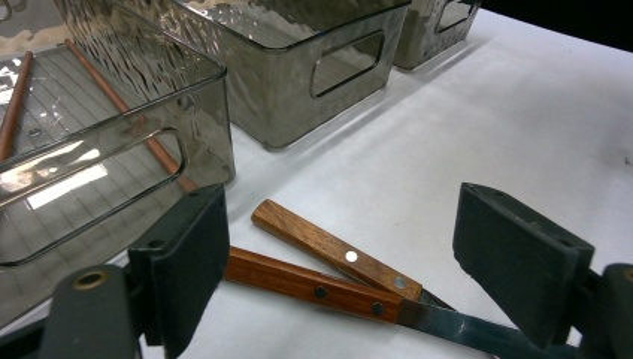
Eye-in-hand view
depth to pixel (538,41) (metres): 0.43
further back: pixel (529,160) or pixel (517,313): pixel (529,160)
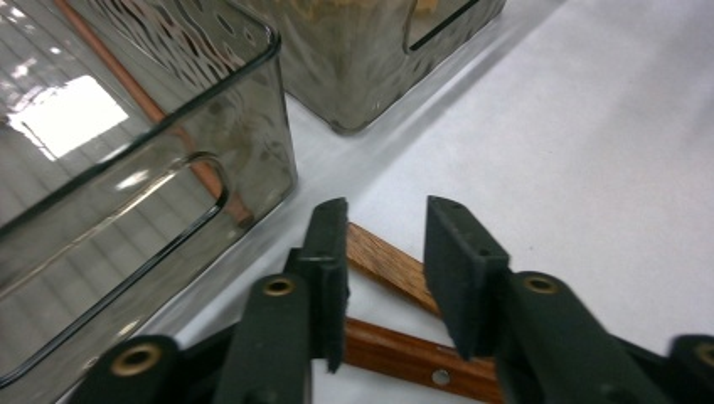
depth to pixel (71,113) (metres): 0.18
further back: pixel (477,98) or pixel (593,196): pixel (477,98)
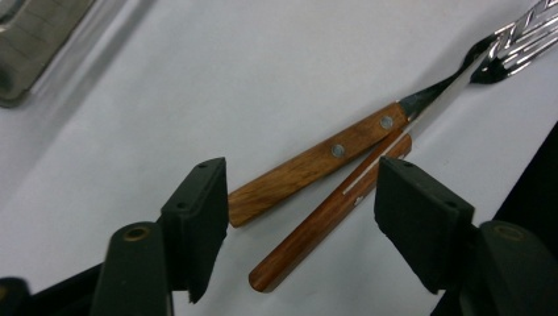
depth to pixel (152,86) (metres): 0.15
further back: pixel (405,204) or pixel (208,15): pixel (208,15)
